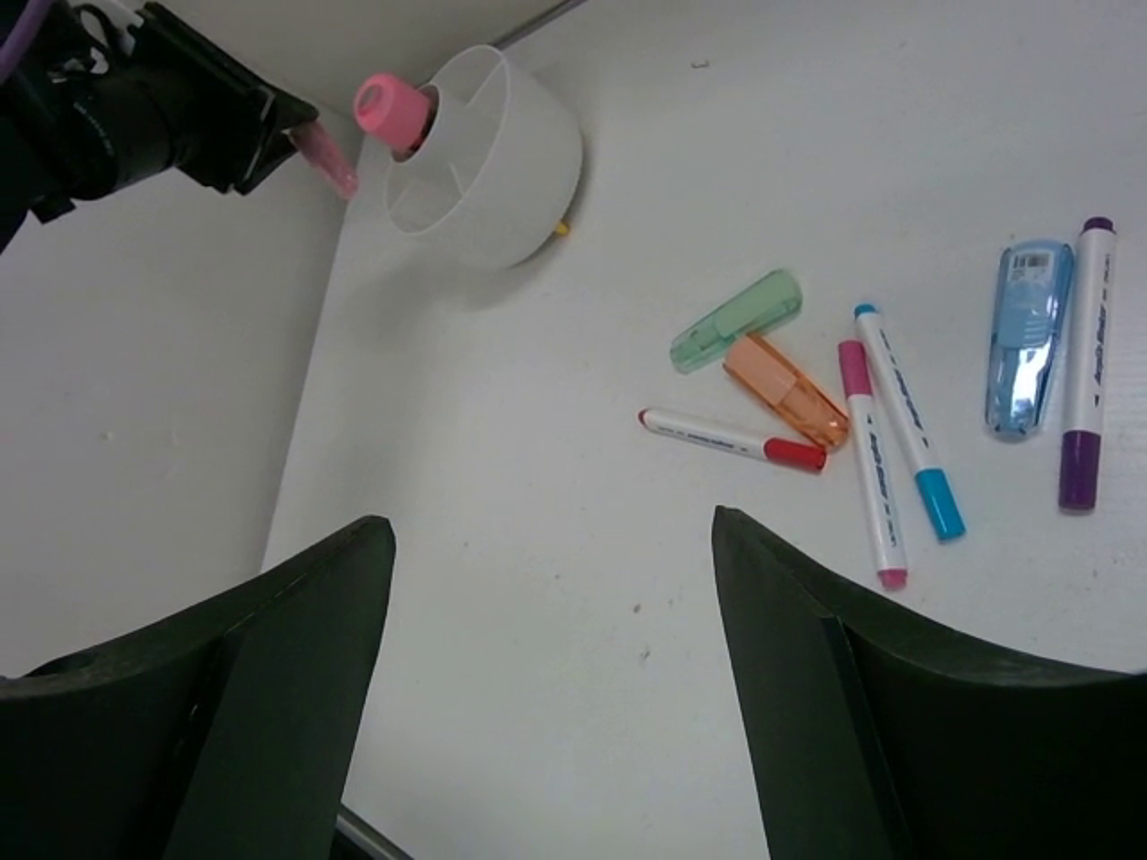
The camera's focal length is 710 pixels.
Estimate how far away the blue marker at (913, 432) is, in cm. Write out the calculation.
Physical size ≈ 12.4 cm
Edges: (864, 305), (954, 539)
Size in the image = √((954 − 864)² + (539 − 305)²) = 251 px
Distance = focal length × physical size ÷ size in the image = 710 × 12.4 ÷ 251 = 35.1 cm
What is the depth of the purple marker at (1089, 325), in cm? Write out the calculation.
Physical size ≈ 12.6 cm
Edges: (1076, 513), (1097, 217)
Size in the image = √((1097 − 1076)² + (513 − 217)²) = 297 px
Distance = focal length × physical size ÷ size in the image = 710 × 12.6 ÷ 297 = 30.1 cm
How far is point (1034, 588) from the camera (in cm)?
28.5
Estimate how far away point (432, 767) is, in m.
0.511
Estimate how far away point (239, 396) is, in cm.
81.2
